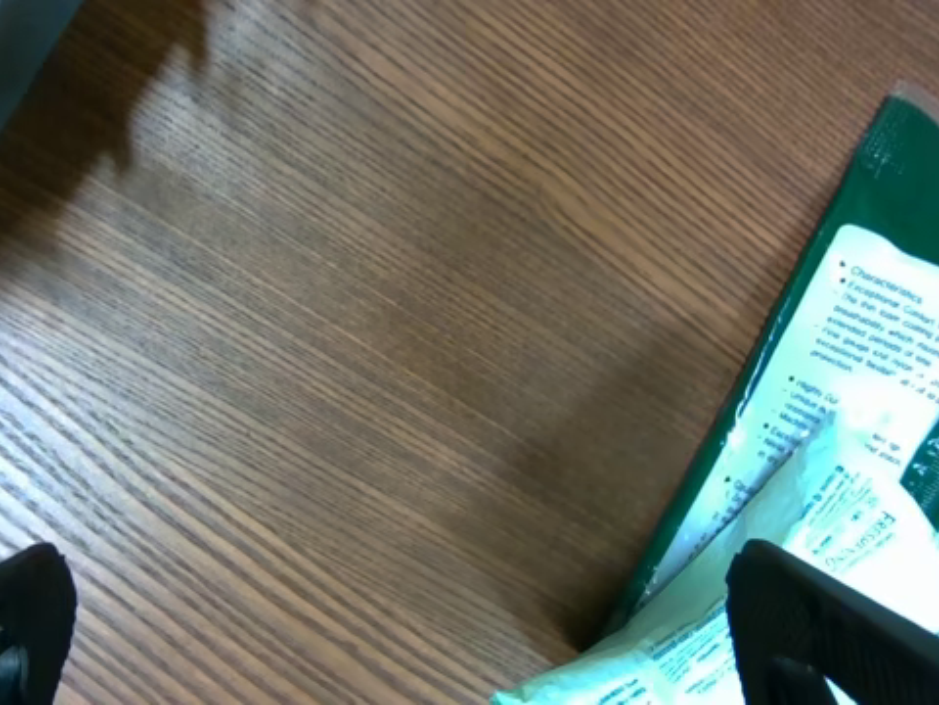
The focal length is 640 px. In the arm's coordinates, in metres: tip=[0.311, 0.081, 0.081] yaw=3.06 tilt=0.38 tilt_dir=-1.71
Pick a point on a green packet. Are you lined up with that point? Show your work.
Green packet: at (896, 312)
Where the gripper would land: (394, 444)
Gap right in the picture ≈ 0.139 m
Gap up in the picture ≈ 0.040 m
Picture right, in the arm's axes = (cos(yaw), sin(yaw)) = (cos(3.06), sin(3.06)) = (-0.997, 0.082)
Picture up, in the arm's axes = (-sin(yaw), cos(yaw)) = (-0.082, -0.997)
Move = gap right * picture right + gap up * picture up = 0.139 * (-0.997, 0.082) + 0.040 * (-0.082, -0.997) = (-0.142, -0.028) m
Goal = tip + move = (0.311, 0.081) + (-0.142, -0.028) = (0.169, 0.053) m
Distance to move = sqrt((-0.142)^2 + (-0.028)^2) = 0.145 m
Lined up (within 0.02 m)? 0.145 >= 0.02, so no
